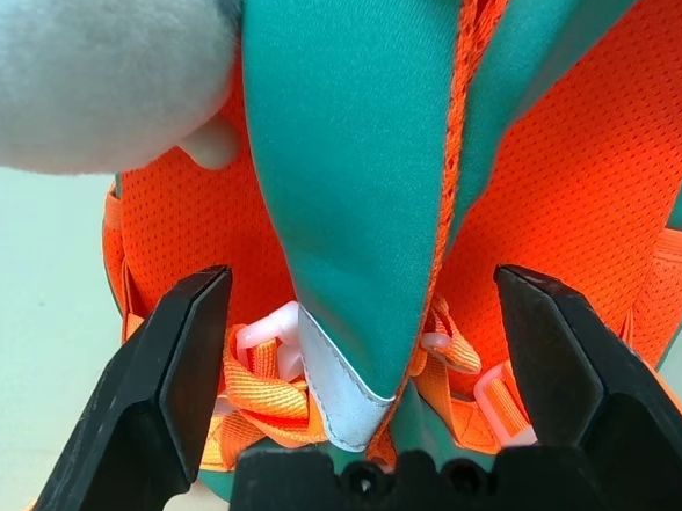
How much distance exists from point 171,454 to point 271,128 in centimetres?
6.3

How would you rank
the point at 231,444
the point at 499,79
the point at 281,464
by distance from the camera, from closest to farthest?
the point at 281,464 < the point at 499,79 < the point at 231,444

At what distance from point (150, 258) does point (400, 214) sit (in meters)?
0.093

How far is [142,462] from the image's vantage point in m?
0.075

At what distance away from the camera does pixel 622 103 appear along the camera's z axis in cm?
13.6

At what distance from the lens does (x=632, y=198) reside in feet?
0.503

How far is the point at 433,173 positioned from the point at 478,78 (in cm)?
1.9

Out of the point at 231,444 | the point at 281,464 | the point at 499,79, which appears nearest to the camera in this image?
the point at 281,464

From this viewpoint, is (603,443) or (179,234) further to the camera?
(179,234)

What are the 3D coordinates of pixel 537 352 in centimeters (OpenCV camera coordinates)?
(4.3, 2.1, 10.0)

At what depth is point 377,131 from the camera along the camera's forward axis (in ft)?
0.271

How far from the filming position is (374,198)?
8.7 centimetres

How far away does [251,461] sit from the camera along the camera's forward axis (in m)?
0.061

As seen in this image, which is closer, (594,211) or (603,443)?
(603,443)

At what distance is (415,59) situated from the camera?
78 mm

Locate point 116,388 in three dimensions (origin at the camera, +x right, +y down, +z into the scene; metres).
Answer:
(-0.037, 0.022, 0.075)

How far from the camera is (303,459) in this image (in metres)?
0.062

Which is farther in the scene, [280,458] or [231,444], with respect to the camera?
[231,444]

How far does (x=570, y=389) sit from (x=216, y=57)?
9.4 cm

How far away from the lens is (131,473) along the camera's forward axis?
7.1cm

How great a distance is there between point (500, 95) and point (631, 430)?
0.062 meters

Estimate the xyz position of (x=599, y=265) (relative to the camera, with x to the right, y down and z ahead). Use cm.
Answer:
(9.1, 0.4, 16.1)

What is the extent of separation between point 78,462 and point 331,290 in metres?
0.056
